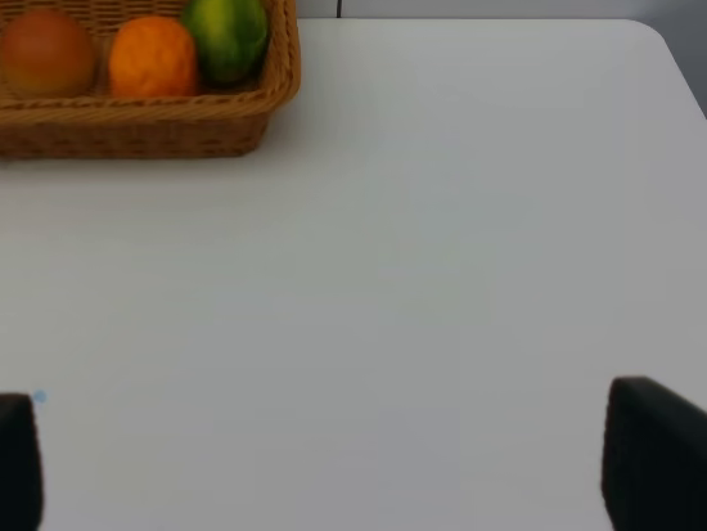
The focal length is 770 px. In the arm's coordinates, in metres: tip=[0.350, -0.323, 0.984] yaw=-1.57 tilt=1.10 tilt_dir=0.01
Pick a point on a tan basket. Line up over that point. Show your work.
Tan basket: at (91, 126)
Spot straight below the gripper: below the picture
Offset right in the picture ≈ -0.137 m
Offset up in the picture ≈ 0.315 m
Picture right, in the arm's axes = (cos(yaw), sin(yaw)) = (cos(-1.57), sin(-1.57)) = (0.001, -1.000)
Picture up, in the arm's axes = (-sin(yaw), cos(yaw)) = (1.000, 0.001)
Move = offset right * picture right + offset up * picture up = -0.137 * (0.001, -1.000) + 0.315 * (1.000, 0.001) = (0.315, 0.137) m
Target = tip + move = (0.350, -0.323) + (0.315, 0.137) = (0.665, -0.186) m
Length of the move = sqrt(0.315^2 + 0.137^2) = 0.344 m
Already lined up (within 0.02 m)? 0.344 >= 0.02, so no
